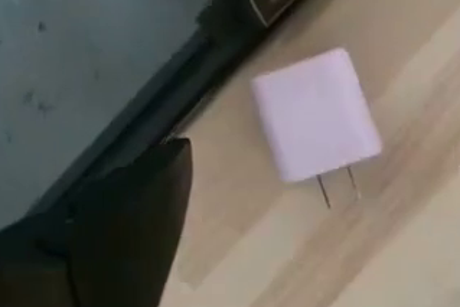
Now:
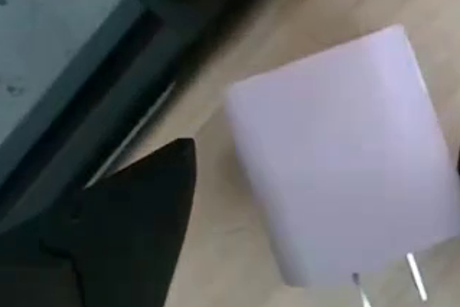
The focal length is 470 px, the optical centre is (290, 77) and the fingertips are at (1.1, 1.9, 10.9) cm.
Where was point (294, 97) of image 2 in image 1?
[290, 84]
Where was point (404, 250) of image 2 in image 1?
[343, 162]
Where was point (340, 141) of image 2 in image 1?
[312, 108]
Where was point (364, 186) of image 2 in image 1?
[324, 129]
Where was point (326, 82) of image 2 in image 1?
[306, 78]
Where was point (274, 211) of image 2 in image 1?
[277, 141]
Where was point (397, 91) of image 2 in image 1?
[342, 83]
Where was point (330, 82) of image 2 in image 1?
[308, 79]
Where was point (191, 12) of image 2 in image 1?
[235, 39]
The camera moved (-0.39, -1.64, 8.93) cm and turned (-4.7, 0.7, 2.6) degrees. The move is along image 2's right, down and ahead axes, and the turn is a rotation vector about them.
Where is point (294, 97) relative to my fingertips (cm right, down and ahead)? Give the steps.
Match in image 1: (290, 84)
Lens distortion: small
Without the rotation = (290, 84) rotated by (4.7, -0.7, -2.6) degrees = (284, 46)
Parallax in y = 46 - 97 = -51 px
Pixels from centre = 46 - 77 = -31 px
Depth = (focal length × move down - pixels from centre × move ahead) / parallax = (470 × (-1.64) - (-31) × 8.93) / (-51) = (-770.8 - (-276.83)) / (-51) = -493.97 / (-51) = 9.7 cm
Right of the camera = (x - centre x) × depth / focal length = (294 - 290) × 9.7 / 470 = 0.1 cm
Down from the camera = (y - centre y) × depth / focal length = (97 - 77) × 9.7 / 470 = 0.4 cm
From the fingertips = (right, down, depth) - fingertips = (0.1, 0.4, 9.7) - (1.1, 1.9, 10.9) = (-1.0, -1.5, -1.2) cm
Would the fingertips close on that exact spot? maybe
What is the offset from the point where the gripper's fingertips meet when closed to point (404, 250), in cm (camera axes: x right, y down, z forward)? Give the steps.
Match in image 1: (343, 162)
Lens distortion: small
Without the rotation = (343, 162) rotated by (4.7, -0.7, -2.6) degrees = (340, 120)
Parallax in y = 120 - 250 = -130 px
Pixels from centre = 120 - 77 = 43 px
Depth = (focal length × move down - pixels from centre × move ahead) / parallax = (470 × (-1.64) - 43 × 8.93) / (-130) = (-770.8 - 383.99) / (-130) = -1154.79 / (-130) = 8.9 cm
Right of the camera = (x - centre x) × depth / focal length = (404 - 290) × 8.9 / 470 = 2.2 cm
Down from the camera = (y - centre y) × depth / focal length = (250 - 77) × 8.9 / 470 = 3.3 cm
From the fingertips = (right, down, depth) - fingertips = (2.2, 3.3, 8.9) - (1.1, 1.9, 10.9) = (1.1, 1.4, -2.0) cm
Would the fingertips close on that exact spot? yes
